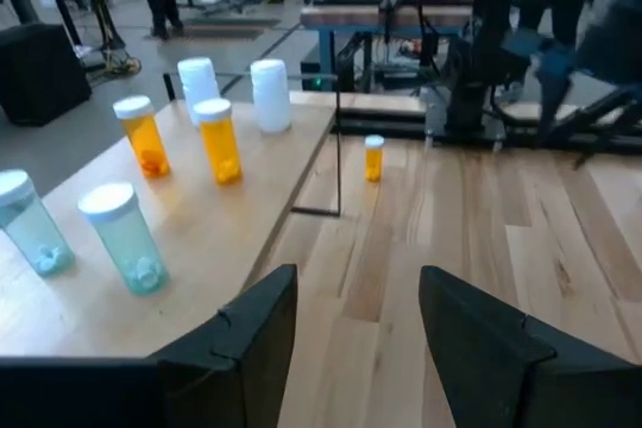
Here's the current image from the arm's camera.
- Suppose the white cap at (4, 188) was accidentally set down in the orange medicine bottle at (213, 111)'s spot. To return it, should it go right or left in this view?
= left
- Sweeping a vertical line from the image's left edge toward its right, would it reach the white cap at (4, 188) before the orange medicine bottle at (213, 111)?
= yes
- If someone looks at a mirrored copy of this photo, which side, right or left, should they search for the small orange bottle at (133, 108)?
= right
- To drag the small orange bottle at (133, 108) away from the centre of the photo, which way should it be pulled, right or left?
= left
